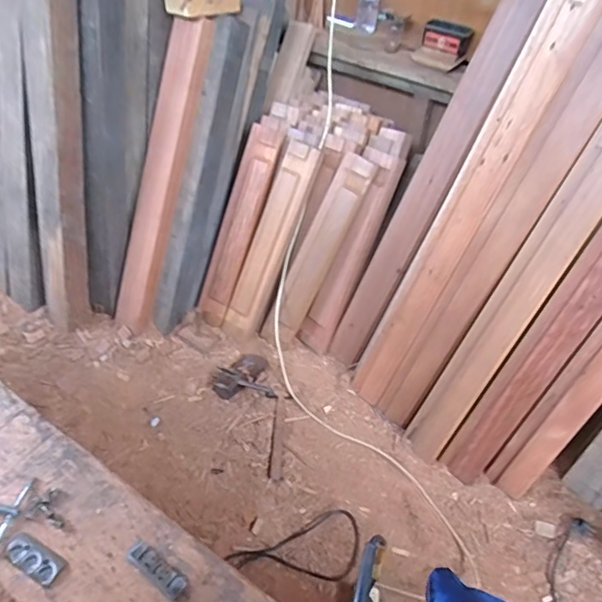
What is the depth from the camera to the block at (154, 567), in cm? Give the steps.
Opposite edges: (132, 546), (183, 594)
True size across the view ≈ 8.8 cm
Apparent size = √((183 − 132)² + (594 − 546)²) = 70 px
Focal length ≈ 500 px
Distance from the camera = focal length × true size ÷ apparent size = 500 × 8.8 ÷ 70 = 62.9 cm
